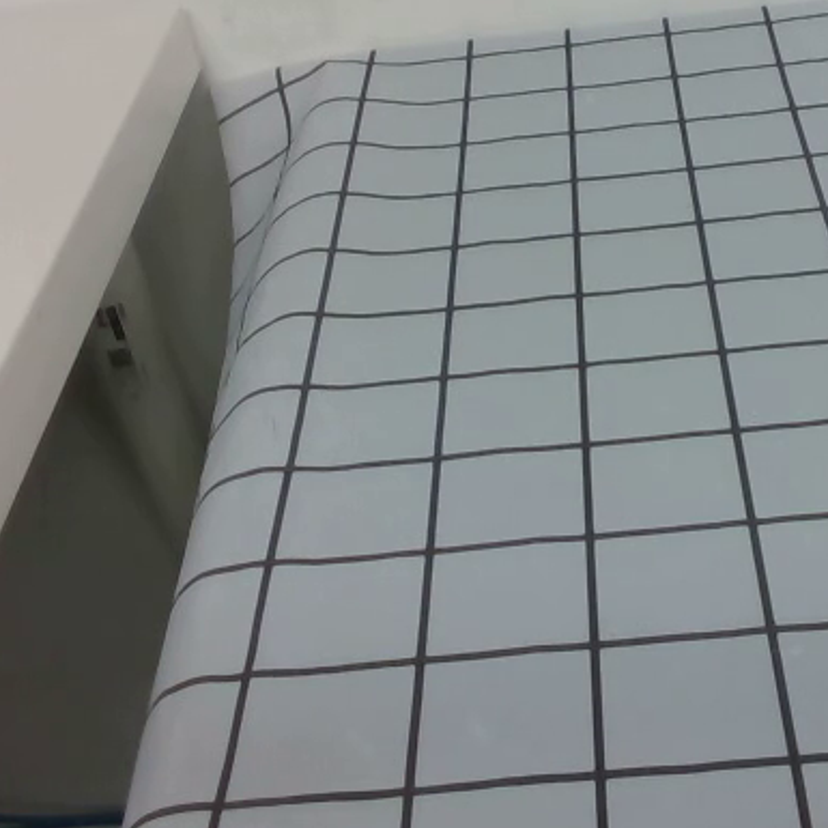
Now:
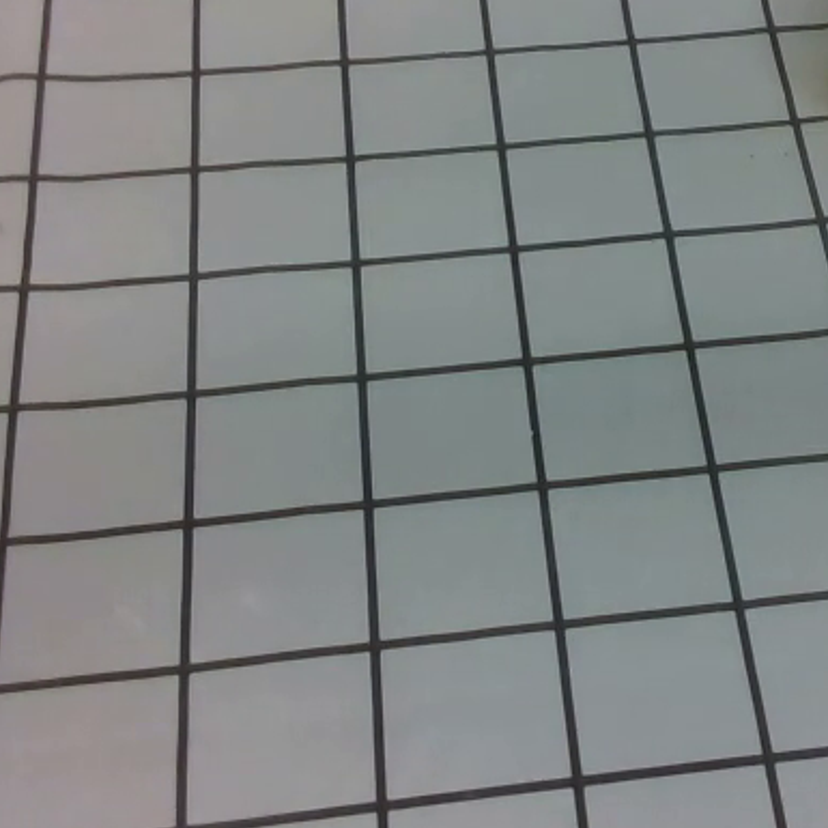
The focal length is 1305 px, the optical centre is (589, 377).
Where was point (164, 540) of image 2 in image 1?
[396, 676]
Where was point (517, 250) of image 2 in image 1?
[739, 431]
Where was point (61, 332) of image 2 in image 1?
[316, 505]
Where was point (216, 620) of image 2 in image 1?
[442, 747]
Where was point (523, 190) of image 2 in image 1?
[744, 384]
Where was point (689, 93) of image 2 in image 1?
out of view
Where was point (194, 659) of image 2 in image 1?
[418, 786]
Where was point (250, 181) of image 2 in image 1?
[492, 385]
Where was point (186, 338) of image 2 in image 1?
[427, 507]
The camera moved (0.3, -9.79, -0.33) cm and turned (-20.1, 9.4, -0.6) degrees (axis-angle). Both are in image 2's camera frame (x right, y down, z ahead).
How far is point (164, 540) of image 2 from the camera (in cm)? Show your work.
Match in image 1: (396, 676)
Lens distortion: small
With the camera's turn undone = (396, 676) rotated by (20.1, -9.4, 0.6) degrees = (172, 210)
Parallax in y = 210 - 540 = -330 px
Pixels from centre = 210 - 377 = -167 px
Depth = (focal length * move down - pixels from centre * move ahead) / parallax = (1305 * (-9.79) - (-167) * (-0.33)) / (-330) = (-12775.95 - 55.11) / (-330) = -12831.06 / (-330) = 38.9 cm
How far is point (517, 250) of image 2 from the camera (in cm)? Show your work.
Match in image 1: (739, 431)
Lens distortion: small
With the camera's turn undone = (739, 431) rotated by (20.1, -9.4, 0.6) degrees = (526, -40)
Parallax in y = -40 - 250 = -290 px
Pixels from centre = -40 - 377 = -417 px
Depth = (focal length * move down - pixels from centre * move ahead) / parallax = (1305 * (-9.79) - (-417) * (-0.33)) / (-290) = (-12775.95 - 137.61) / (-290) = -12913.56 / (-290) = 44.5 cm
